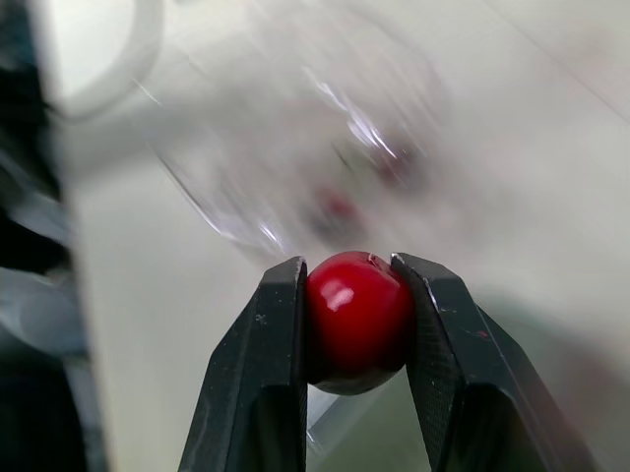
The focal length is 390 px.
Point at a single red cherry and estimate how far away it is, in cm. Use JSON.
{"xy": [359, 320], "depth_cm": 7.4}
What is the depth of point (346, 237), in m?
0.253
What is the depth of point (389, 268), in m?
0.087
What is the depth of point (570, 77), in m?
0.271
